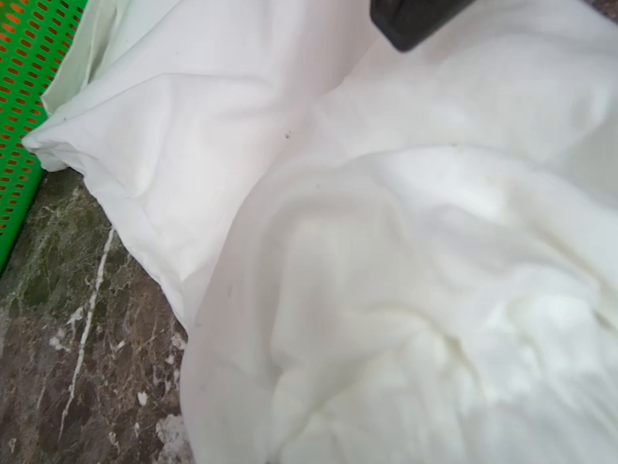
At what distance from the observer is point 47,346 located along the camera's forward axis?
30.4cm

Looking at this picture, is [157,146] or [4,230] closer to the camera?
[157,146]

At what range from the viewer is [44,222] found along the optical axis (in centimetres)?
32.8

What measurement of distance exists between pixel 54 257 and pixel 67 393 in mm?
107

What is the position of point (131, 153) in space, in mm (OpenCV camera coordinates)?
(-123, -52, 247)

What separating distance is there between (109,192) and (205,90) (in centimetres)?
10.0

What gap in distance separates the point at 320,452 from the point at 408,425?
25 millimetres

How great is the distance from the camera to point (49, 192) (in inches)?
13.06

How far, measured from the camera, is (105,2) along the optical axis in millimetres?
283

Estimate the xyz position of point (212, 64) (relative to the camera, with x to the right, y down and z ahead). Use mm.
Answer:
(-65, -109, 234)

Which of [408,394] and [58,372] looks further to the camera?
[58,372]

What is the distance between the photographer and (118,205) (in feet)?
0.834

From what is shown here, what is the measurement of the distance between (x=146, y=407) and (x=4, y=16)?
0.904 feet

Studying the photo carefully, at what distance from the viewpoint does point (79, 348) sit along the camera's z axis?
288mm

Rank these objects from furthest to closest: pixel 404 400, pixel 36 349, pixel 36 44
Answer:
1. pixel 36 349
2. pixel 36 44
3. pixel 404 400

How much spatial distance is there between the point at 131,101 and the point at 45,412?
0.241 meters

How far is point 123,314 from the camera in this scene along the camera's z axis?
0.271m

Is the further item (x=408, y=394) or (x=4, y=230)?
(x=4, y=230)

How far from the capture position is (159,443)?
241 millimetres

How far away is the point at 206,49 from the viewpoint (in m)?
0.234

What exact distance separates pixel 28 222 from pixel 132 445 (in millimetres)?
218

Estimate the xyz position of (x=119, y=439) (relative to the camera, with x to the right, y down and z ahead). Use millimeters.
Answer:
(-132, 136, 257)

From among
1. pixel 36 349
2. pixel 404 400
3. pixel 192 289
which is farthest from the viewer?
pixel 36 349
